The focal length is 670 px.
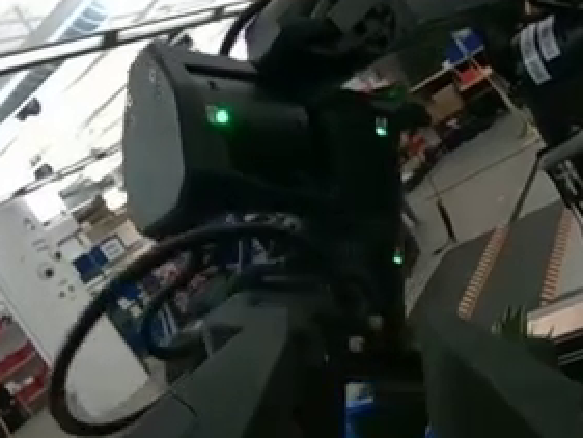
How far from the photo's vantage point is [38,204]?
15.335ft

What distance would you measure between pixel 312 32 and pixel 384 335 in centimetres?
14.1

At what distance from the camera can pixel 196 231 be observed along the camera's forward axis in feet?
0.91

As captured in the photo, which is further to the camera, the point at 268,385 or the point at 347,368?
the point at 347,368

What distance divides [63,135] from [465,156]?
2868 millimetres

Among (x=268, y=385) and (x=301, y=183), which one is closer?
(x=268, y=385)

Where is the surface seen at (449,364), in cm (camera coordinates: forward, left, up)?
(9.0, -2.1, -1.9)

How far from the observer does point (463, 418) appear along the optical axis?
0.09 metres

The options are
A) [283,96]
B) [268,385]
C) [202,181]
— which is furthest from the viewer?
[283,96]

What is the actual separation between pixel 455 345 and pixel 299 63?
23.6cm

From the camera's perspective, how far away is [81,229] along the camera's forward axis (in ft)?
15.73

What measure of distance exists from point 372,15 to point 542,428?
0.29m

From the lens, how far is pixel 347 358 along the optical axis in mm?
283

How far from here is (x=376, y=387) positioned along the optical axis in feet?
0.98

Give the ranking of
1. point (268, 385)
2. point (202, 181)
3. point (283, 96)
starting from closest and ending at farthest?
point (268, 385) → point (202, 181) → point (283, 96)

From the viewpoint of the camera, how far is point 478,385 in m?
0.08

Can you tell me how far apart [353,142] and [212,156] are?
75 mm

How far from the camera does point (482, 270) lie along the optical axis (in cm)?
359.3

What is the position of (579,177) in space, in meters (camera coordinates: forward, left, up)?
(1.142, -0.494, 0.071)

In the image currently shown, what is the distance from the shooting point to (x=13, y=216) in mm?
4594

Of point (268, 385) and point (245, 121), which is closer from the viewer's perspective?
point (268, 385)

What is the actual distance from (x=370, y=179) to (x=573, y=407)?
0.25m

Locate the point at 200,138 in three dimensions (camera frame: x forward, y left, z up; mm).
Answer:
(268, 36, 32)
